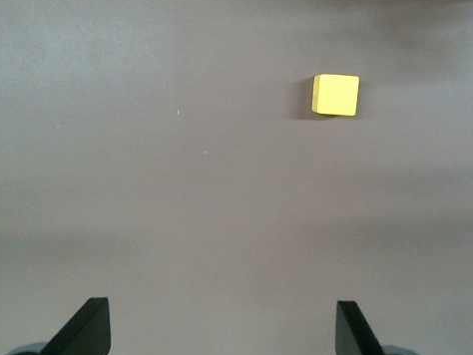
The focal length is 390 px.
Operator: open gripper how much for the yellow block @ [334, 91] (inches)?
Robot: 2.2
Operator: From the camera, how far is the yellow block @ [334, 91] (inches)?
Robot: 19.1
